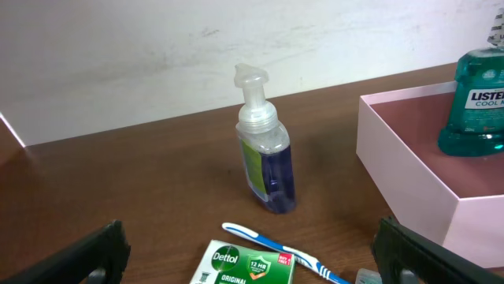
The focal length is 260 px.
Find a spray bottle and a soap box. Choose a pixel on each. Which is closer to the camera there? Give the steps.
Spray bottle: at (263, 135), depth ≈ 26.0 cm
Soap box: at (233, 264), depth ≈ 23.5 cm
Depths: 23.5 < 26.0
Answer: soap box
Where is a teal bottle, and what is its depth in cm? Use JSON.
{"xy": [471, 136], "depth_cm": 32.2}
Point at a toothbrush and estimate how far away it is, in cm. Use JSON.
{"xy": [235, 229], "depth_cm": 29.6}
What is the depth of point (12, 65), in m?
0.543
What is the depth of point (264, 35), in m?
0.551
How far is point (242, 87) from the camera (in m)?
0.250
